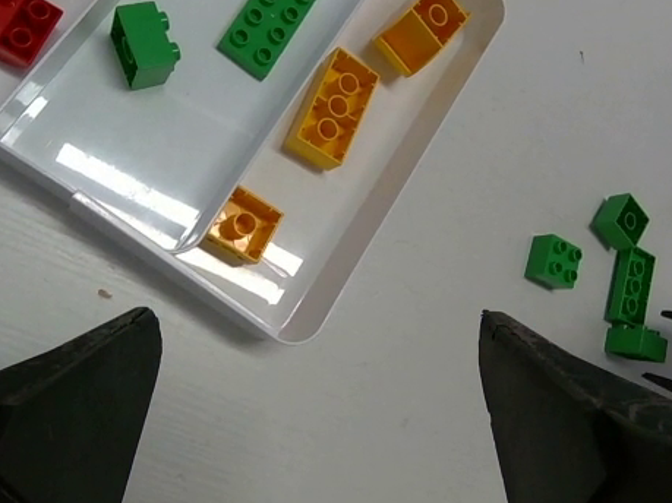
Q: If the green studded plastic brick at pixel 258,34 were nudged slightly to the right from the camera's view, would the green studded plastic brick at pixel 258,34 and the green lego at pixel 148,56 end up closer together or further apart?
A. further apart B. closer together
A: A.
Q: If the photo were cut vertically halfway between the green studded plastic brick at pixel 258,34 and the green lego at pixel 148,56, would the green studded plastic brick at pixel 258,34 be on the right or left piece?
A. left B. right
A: B.
